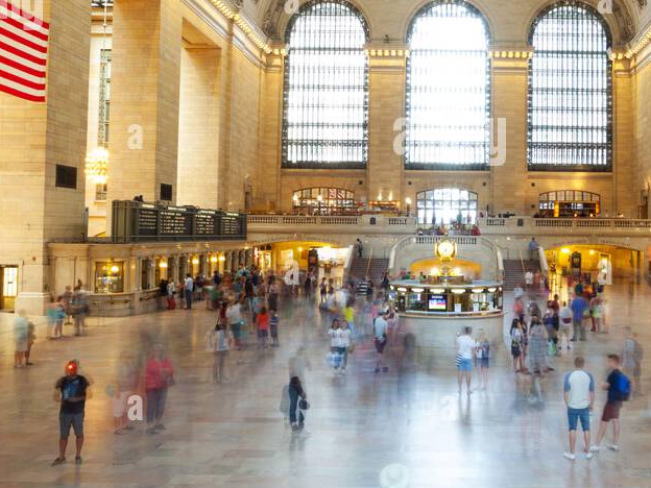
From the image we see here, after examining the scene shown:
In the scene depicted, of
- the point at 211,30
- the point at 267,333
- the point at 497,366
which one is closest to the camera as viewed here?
the point at 497,366

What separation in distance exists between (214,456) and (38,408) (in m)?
3.54

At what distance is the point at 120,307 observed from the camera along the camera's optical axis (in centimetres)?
2206

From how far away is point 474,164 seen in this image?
44304 millimetres

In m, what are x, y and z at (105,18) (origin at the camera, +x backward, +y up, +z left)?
(-39.89, 11.28, 10.74)

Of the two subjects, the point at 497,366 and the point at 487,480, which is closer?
the point at 487,480

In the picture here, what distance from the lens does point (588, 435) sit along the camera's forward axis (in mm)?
8193

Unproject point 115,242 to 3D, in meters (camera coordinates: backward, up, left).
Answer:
(-22.06, 0.09, 5.55)

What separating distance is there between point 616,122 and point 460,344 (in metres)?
36.1

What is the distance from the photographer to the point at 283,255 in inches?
1747

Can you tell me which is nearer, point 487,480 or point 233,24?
point 487,480

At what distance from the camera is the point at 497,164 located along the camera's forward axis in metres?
43.6

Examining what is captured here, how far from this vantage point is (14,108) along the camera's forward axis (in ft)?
68.8

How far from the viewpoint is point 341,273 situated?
1441 inches

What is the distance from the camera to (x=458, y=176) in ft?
145

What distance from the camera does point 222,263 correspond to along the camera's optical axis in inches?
1259

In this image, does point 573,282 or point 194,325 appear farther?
point 573,282

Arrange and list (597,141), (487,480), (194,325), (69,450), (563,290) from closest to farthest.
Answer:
(487,480) < (69,450) < (194,325) < (563,290) < (597,141)

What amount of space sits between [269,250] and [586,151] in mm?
19013

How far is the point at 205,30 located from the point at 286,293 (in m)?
13.0

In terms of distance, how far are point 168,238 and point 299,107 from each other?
2143cm

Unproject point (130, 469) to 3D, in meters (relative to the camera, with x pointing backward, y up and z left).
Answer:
(-7.97, -2.14, 1.81)

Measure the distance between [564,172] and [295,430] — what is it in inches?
1477
